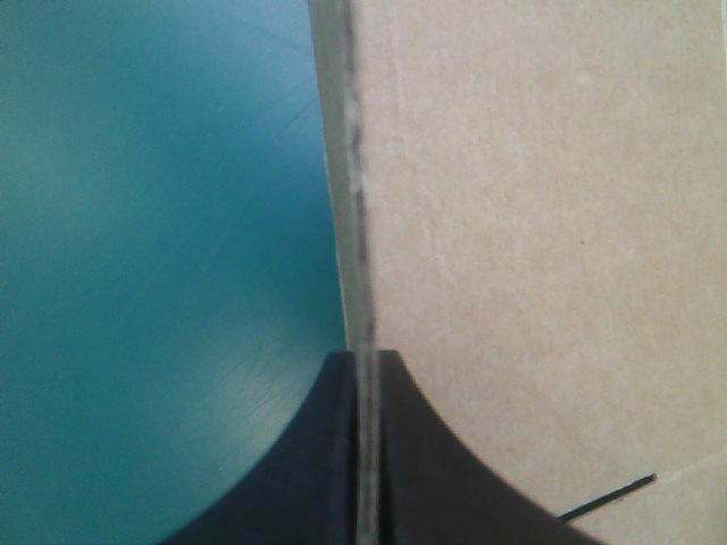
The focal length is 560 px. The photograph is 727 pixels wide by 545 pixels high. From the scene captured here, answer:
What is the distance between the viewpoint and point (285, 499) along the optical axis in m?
0.068

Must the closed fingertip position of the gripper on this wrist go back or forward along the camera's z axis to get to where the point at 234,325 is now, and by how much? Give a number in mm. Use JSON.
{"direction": "forward", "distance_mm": 130}

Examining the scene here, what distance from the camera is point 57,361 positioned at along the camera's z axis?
0.258 m

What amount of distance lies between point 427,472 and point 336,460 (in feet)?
0.041

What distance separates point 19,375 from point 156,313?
7.1 cm

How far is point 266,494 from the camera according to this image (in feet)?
0.225

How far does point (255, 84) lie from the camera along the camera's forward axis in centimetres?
23.9

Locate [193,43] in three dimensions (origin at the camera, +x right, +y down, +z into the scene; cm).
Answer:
(-7.0, -8.5, 23.9)

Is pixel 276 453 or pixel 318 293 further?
pixel 318 293

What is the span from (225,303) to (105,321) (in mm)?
56

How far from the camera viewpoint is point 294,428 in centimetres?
8.6

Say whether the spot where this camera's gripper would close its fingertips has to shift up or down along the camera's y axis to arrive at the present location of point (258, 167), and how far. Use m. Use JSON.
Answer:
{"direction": "up", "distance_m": 0.065}

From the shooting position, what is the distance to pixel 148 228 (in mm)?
249

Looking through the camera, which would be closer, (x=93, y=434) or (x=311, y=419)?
(x=311, y=419)

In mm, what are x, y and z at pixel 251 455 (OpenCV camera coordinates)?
(-48, 95, 255)

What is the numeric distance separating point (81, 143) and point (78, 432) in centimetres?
13.1

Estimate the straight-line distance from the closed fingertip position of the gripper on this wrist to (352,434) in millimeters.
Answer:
30

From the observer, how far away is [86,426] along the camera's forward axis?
260 millimetres

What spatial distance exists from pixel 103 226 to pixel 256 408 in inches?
4.15

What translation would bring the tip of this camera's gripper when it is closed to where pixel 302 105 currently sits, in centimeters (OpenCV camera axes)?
(-2.5, -9.1, 11.8)

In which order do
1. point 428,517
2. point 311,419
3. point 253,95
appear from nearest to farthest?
point 428,517 < point 311,419 < point 253,95

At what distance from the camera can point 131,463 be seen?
26.0 cm

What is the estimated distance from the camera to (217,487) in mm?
257

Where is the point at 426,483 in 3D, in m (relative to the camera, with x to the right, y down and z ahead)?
(0.008, 0.030, 0.071)

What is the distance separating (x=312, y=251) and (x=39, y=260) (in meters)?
0.124

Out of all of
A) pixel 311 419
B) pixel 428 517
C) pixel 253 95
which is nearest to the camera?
pixel 428 517

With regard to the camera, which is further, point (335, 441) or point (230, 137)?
point (230, 137)
